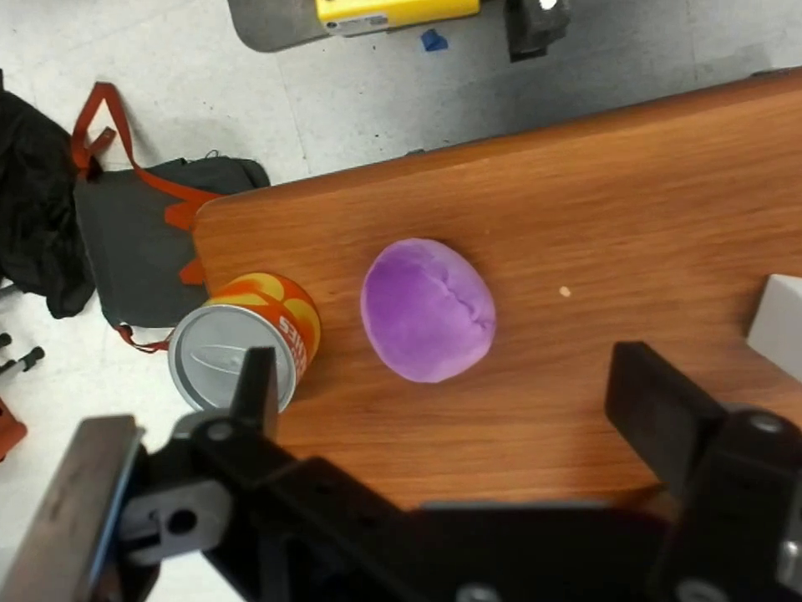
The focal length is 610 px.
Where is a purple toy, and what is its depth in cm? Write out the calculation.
Pixel: (426, 298)
Opposite edges: (388, 246), (462, 370)
Size in the image = sqrt((462 - 388)^2 + (370 - 246)^2) = 144 px
True size: about 6.6 cm
Depth = focal length * true size / size in the image = 610 * 6.6 / 144 = 28.0 cm
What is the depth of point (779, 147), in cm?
26.1
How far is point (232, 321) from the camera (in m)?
0.29
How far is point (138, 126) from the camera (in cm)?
108.5
